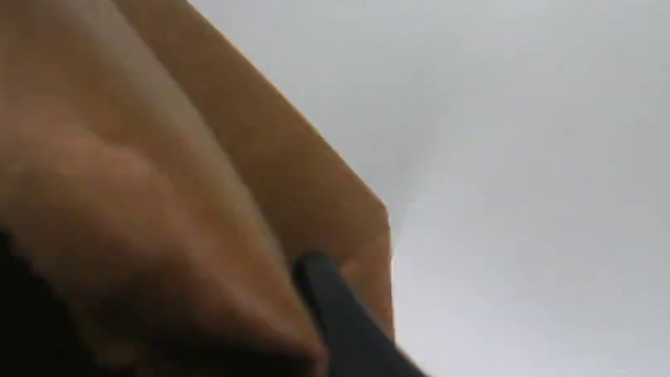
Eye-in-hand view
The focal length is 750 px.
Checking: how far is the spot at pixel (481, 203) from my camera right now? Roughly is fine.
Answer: 29cm.
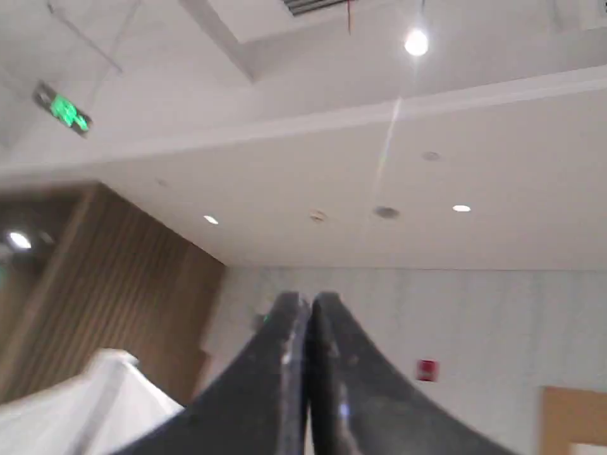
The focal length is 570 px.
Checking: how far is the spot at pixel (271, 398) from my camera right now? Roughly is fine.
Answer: 8cm.
